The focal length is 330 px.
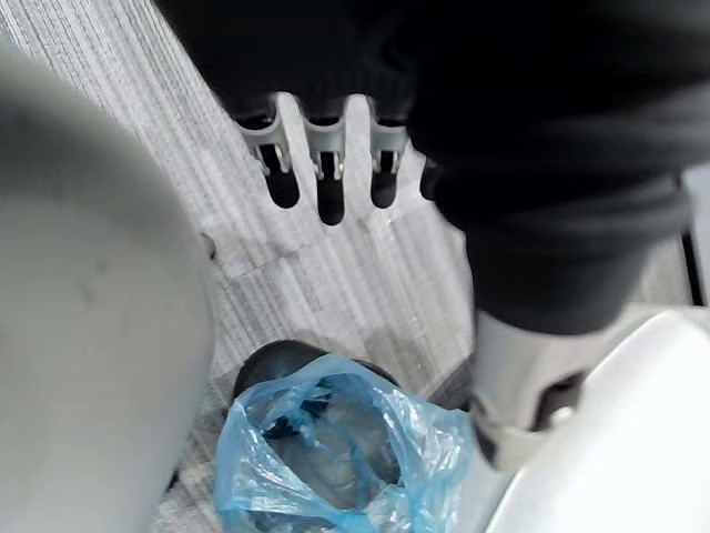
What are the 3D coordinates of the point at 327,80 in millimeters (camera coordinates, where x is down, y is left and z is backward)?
(-40, 8, -69)

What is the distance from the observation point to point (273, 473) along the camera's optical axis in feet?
0.966

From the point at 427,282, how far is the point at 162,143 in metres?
0.536

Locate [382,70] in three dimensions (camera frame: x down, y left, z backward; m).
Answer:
(-0.038, -0.003, -0.062)

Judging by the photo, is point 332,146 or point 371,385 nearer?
point 332,146

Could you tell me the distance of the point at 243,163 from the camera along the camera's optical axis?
539mm

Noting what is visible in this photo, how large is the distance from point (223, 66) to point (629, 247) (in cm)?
8.1

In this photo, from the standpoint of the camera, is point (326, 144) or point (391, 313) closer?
point (326, 144)

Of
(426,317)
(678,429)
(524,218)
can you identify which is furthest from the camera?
(426,317)

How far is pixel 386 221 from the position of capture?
26.54 inches

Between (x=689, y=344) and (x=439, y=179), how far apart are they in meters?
0.736

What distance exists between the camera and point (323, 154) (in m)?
0.149

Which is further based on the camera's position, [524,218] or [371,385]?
[371,385]

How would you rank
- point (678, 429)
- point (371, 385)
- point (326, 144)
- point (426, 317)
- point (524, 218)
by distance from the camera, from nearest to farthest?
1. point (524, 218)
2. point (326, 144)
3. point (371, 385)
4. point (678, 429)
5. point (426, 317)

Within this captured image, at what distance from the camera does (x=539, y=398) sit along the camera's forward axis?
7.0 centimetres

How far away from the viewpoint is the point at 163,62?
19.12 inches

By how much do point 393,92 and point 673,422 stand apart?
64.6cm

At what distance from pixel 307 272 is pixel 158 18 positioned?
0.432 metres

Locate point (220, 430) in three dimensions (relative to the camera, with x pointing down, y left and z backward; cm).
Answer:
(24.8, 23.3, -53.3)

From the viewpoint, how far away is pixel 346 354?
635mm

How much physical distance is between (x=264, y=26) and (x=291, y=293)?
21.27 inches

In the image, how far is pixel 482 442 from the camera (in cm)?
8.4

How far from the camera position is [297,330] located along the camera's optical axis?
0.588 meters
